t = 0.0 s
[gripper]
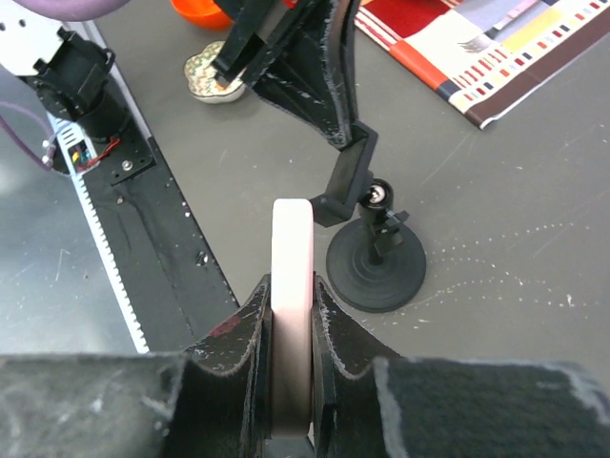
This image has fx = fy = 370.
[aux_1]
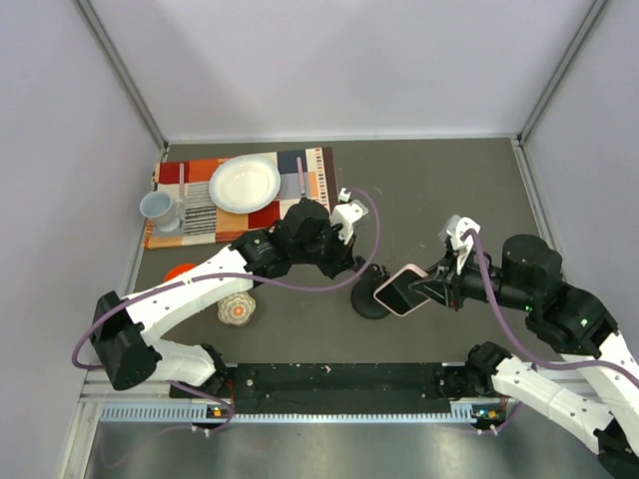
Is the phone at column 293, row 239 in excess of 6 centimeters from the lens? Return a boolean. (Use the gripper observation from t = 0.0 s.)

True

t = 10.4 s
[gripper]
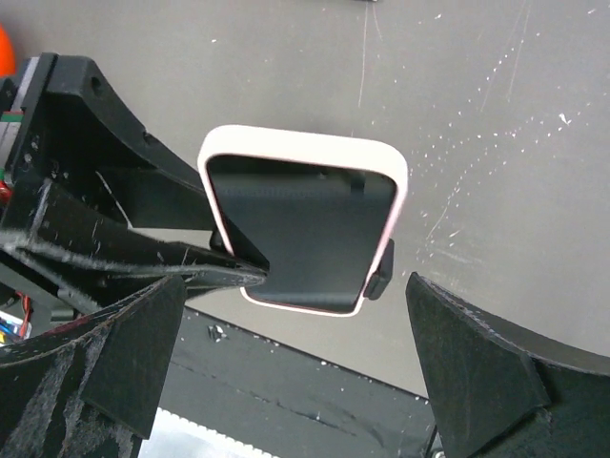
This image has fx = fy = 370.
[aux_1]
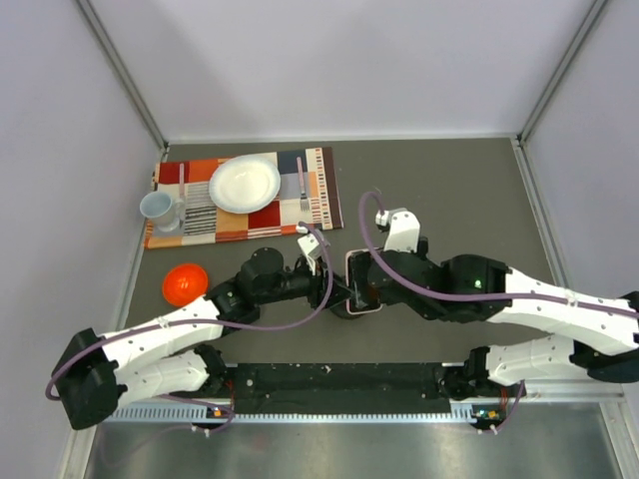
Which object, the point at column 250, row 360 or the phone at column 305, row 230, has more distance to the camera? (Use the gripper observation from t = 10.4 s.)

Probably the point at column 250, row 360.

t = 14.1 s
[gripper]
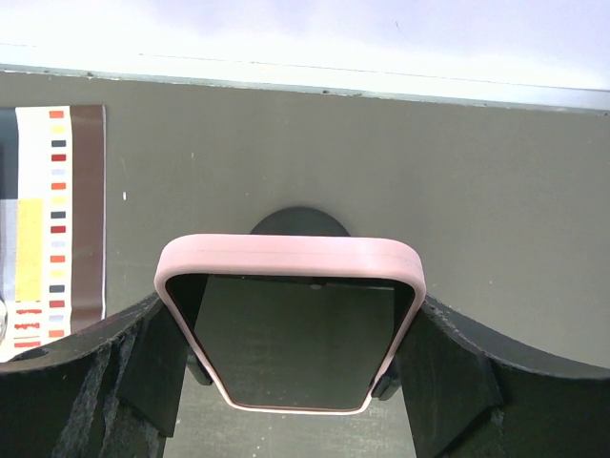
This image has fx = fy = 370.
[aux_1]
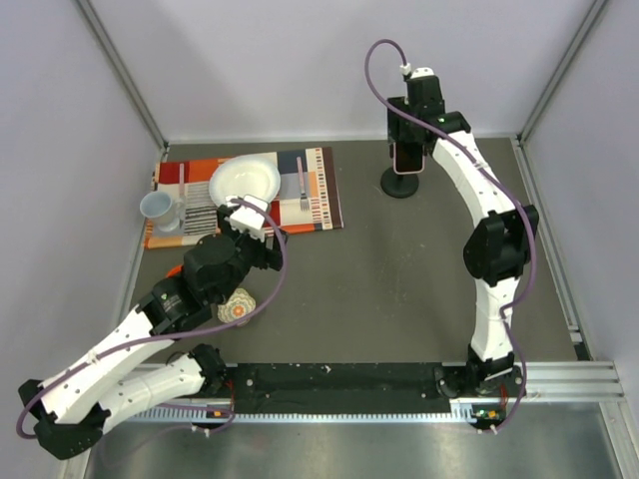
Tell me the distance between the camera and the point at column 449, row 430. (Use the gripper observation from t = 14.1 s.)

Roughly 8.9 centimeters.

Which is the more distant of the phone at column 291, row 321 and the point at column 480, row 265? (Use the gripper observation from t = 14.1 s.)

It's the point at column 480, row 265.

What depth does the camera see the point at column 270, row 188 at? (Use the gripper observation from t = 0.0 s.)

About 48.6 centimeters.

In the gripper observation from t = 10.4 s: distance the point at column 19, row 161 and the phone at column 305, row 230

About 11.0 centimeters, straight-line.

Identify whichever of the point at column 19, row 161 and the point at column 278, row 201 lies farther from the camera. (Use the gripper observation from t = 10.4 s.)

I think the point at column 278, row 201.

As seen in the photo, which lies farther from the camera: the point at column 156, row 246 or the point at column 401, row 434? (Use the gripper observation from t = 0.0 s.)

I think the point at column 156, row 246.

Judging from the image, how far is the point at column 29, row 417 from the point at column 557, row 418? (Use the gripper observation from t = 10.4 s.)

I'd say 9.1 centimeters.

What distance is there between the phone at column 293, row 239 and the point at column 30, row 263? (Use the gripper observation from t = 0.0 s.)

Straight line: 53.2 centimeters.

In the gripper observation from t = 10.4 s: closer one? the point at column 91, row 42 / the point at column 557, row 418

The point at column 557, row 418 sits closer.

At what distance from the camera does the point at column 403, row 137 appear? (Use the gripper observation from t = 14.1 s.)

The point at column 403, row 137 sits about 38.2 centimeters away.

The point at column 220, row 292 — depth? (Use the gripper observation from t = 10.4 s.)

Roughly 40.7 centimeters.

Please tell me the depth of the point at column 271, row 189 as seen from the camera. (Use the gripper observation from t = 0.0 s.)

I'd say 48.5 centimeters.

